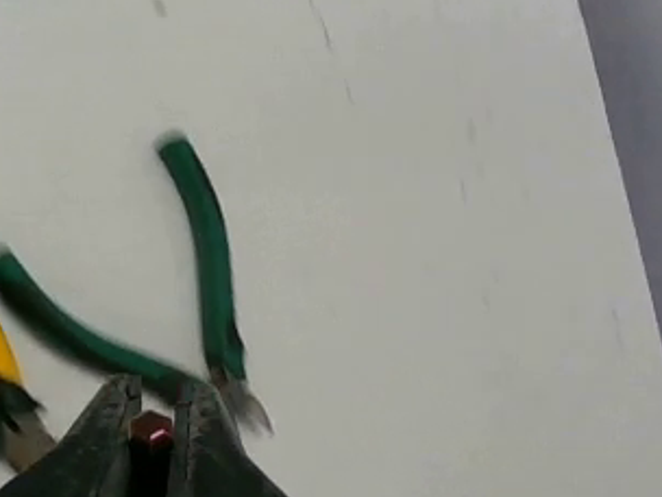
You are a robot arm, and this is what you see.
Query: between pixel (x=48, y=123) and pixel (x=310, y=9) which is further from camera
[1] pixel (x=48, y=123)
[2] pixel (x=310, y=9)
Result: 2
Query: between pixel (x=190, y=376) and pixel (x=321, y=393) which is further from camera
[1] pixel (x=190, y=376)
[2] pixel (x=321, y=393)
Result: 2
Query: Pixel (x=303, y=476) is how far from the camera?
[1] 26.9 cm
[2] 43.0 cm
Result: 2
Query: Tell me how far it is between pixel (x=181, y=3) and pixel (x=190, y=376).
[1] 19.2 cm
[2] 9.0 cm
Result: 1
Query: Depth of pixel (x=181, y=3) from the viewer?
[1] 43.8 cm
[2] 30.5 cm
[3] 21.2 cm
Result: 1
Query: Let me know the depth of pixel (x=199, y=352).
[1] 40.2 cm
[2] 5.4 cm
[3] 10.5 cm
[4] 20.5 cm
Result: 1
